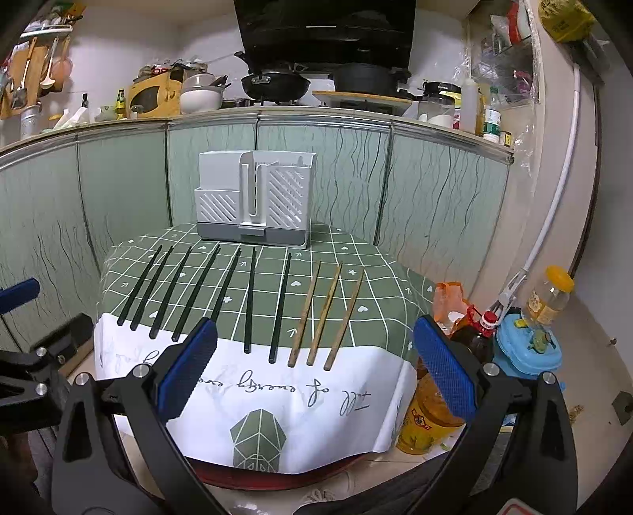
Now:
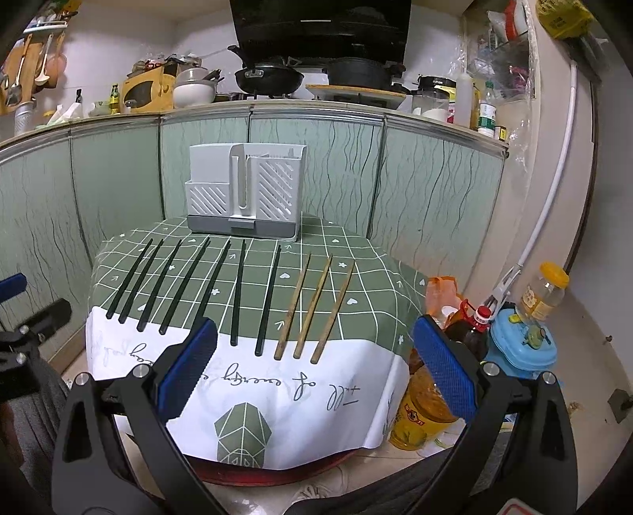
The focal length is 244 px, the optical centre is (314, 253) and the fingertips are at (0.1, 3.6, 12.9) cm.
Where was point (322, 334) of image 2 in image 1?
[334, 342]
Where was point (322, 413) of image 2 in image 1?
[335, 419]
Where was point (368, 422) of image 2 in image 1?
[378, 427]
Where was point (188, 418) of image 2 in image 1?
[204, 424]
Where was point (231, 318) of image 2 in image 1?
[244, 326]
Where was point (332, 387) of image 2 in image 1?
[345, 393]
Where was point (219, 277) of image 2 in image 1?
[230, 284]
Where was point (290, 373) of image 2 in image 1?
[304, 380]
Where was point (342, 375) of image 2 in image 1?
[354, 382]
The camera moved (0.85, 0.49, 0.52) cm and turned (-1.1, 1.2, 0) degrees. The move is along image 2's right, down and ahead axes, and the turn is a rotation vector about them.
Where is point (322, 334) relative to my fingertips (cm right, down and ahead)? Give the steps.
In image 1: (334, 342)
Lens distortion: small
With the camera's turn undone = (334, 342) rotated by (1.1, -1.2, 0) degrees = (329, 337)
Disparity in x = 329 - 322 = 7 px, too small to triangulate
Estimated depth ≈ 27.4 cm
Right of the camera ≈ 1.0 cm
Down from the camera ≈ 9.5 cm
Offset = (right, down, depth) - fingertips = (1.0, 9.5, 27.4) - (0.1, 3.6, 12.9) = (0.9, 5.9, 14.5) cm
Would the fingertips close on that exact spot? no
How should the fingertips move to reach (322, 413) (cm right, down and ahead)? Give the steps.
In image 1: (335, 419)
Lens distortion: too large to triangulate
Estimated depth ≈ 19.4 cm
Right of the camera ≈ 0.8 cm
Down from the camera ≈ 15.1 cm
Offset = (right, down, depth) - fingertips = (0.8, 15.1, 19.4) - (0.1, 3.6, 12.9) = (0.7, 11.5, 6.5) cm
Would the fingertips close on that exact spot? no
